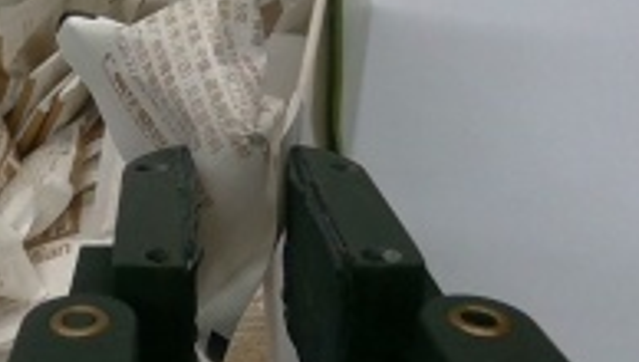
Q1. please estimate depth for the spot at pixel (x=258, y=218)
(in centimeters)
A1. about 10.0 centimeters

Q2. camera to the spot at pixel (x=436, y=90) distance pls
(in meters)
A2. about 0.321 meters

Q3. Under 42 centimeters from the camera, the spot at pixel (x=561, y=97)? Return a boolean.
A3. true

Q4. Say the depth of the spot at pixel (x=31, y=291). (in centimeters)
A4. about 19.7 centimeters

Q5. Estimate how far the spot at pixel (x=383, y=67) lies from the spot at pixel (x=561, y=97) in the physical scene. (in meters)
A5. about 0.073 meters

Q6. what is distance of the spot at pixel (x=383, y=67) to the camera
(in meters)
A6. about 0.332 meters

